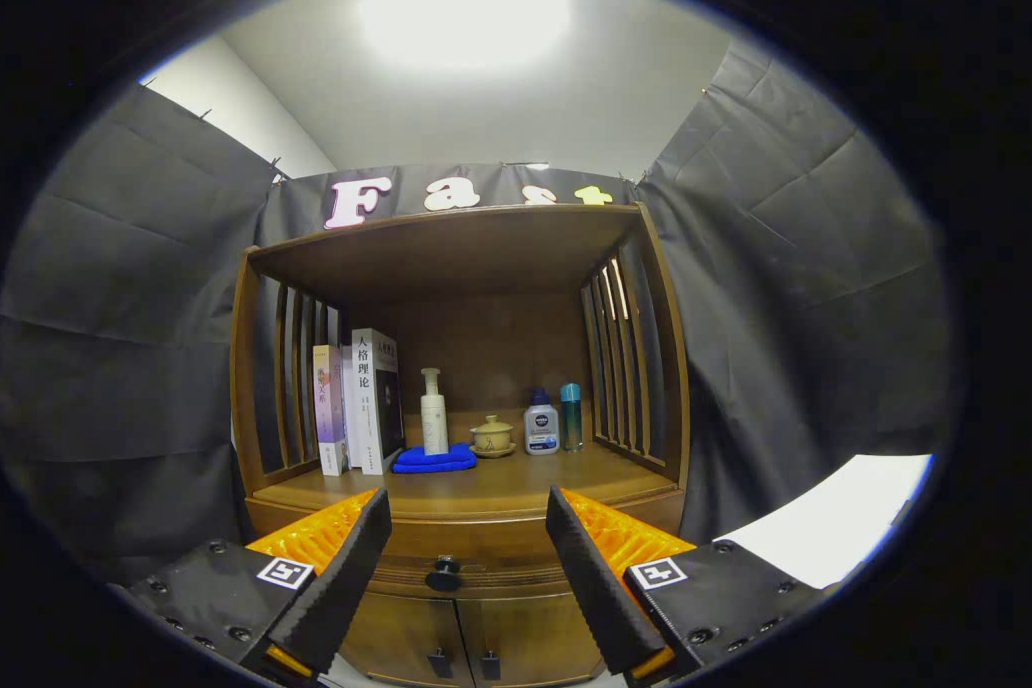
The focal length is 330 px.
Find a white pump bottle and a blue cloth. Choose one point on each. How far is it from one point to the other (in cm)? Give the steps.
White pump bottle: at (431, 401), depth ≈ 57.7 cm
Blue cloth: at (457, 458), depth ≈ 51.4 cm
Offset in the image plane ≈ 11.1 cm
Depth offset = 57.7 - 51.4 = 6.3 cm
Distance = √(offset in the image plane² + depth offset²) = √(11.1² + 6.3²) = 12.8 cm
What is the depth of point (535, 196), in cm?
146.2
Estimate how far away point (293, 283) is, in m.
0.494
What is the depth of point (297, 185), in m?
1.240
